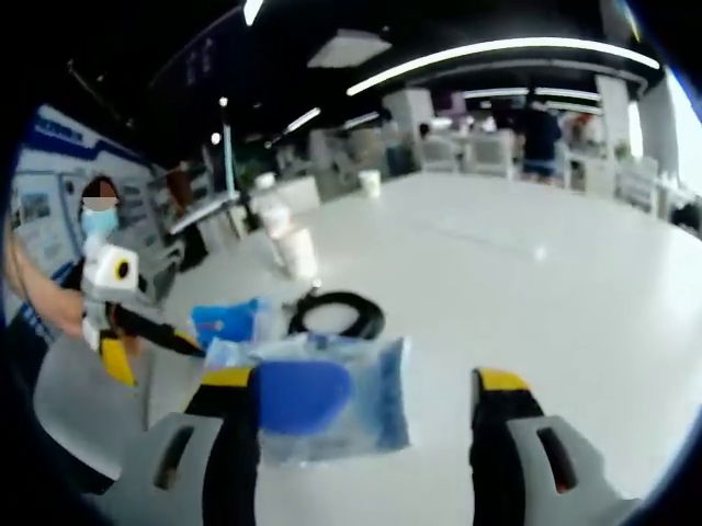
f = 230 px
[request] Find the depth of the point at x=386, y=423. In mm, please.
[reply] about 133 mm
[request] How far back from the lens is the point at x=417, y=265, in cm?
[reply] about 34.4 cm
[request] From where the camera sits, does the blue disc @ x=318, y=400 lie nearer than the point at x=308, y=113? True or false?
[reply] true
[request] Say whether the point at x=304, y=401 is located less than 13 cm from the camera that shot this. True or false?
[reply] false
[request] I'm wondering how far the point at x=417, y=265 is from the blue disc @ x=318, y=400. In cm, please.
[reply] about 24.2 cm
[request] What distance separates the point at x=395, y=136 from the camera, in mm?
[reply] about 3372 mm
